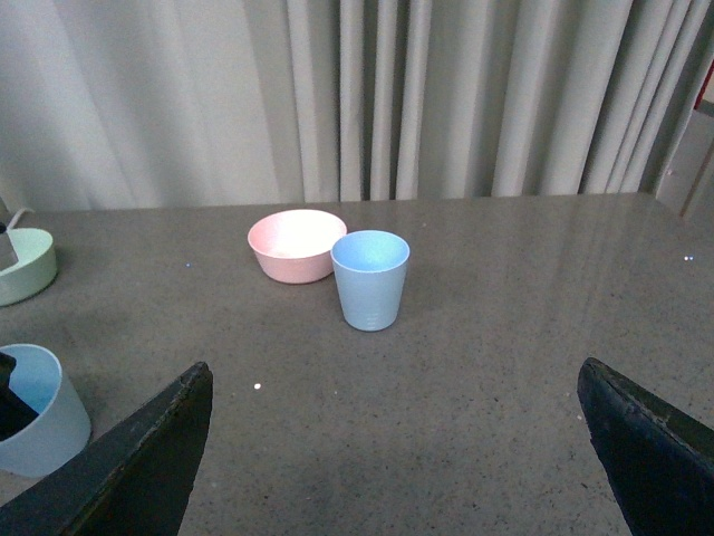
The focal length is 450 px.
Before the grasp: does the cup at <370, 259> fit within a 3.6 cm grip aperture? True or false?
false
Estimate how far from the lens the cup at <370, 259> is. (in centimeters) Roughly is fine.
47 cm
